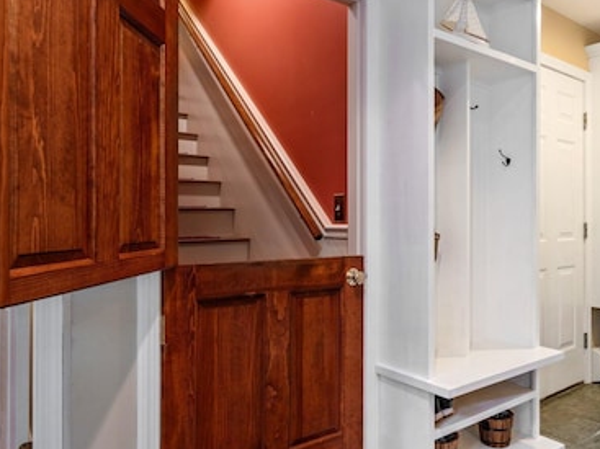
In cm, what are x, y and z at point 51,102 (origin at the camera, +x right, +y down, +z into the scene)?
(-45, -23, 101)

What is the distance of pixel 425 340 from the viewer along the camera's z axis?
1.91 m

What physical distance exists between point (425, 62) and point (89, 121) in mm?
1242

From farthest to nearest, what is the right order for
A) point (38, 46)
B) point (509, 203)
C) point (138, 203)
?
point (509, 203), point (138, 203), point (38, 46)

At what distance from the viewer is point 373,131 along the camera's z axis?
2.08 meters

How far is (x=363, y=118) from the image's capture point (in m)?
2.07

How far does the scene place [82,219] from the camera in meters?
1.12

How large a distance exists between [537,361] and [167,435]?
1.54m

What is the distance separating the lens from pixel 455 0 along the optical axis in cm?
225

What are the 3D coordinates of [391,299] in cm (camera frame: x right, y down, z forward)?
(38, 31, 207)

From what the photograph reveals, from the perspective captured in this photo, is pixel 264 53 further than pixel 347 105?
Yes

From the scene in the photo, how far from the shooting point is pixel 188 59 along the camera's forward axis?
3.95 meters

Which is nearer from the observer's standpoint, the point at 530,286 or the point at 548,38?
the point at 530,286

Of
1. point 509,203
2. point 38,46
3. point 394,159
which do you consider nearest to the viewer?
point 38,46

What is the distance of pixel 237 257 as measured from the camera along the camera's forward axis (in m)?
3.06

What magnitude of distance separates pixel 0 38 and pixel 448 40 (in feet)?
5.21

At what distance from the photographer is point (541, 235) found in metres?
2.89

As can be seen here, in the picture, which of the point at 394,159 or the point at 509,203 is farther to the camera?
the point at 509,203

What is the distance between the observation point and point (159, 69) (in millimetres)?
1415

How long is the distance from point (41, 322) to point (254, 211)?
1.62 m

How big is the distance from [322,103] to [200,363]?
142 centimetres

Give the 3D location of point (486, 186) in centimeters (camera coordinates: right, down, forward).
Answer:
(96, -19, 250)

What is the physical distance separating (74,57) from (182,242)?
6.16ft
